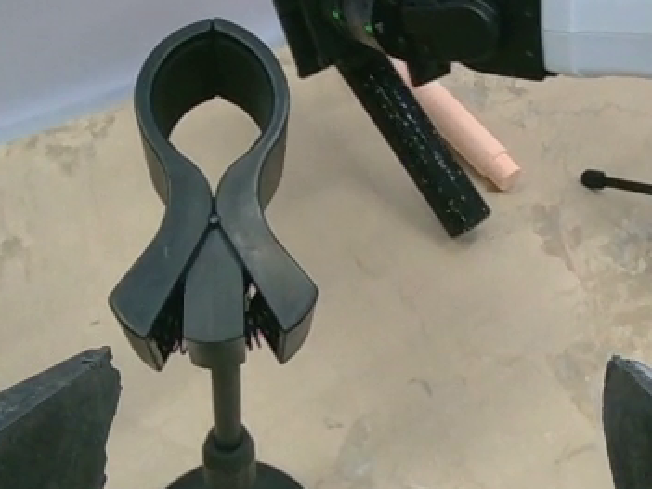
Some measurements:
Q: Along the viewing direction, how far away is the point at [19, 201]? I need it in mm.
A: It's 638 millimetres away.
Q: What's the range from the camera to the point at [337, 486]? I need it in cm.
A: Approximately 50.9 centimetres.
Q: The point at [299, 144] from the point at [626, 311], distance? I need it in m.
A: roughly 0.311 metres
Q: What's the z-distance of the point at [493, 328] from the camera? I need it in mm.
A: Somewhere near 594 millimetres.
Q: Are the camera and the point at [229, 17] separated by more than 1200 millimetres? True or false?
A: false
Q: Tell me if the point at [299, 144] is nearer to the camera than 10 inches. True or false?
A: false
